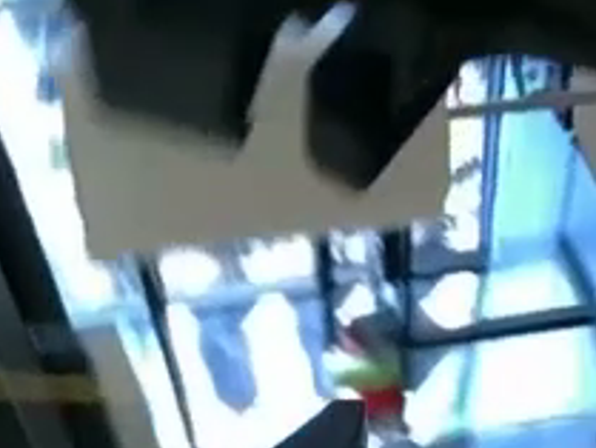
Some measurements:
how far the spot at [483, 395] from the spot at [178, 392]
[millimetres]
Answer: Around 1526 millimetres
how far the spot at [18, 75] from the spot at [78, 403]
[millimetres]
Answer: Around 1693 millimetres
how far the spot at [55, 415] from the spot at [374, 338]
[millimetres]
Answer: Around 2389 millimetres
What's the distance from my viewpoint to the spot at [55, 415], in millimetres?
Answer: Around 4547 millimetres
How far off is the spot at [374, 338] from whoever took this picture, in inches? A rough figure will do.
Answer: Around 106 inches
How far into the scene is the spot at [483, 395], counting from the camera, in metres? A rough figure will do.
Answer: Around 4.52 metres
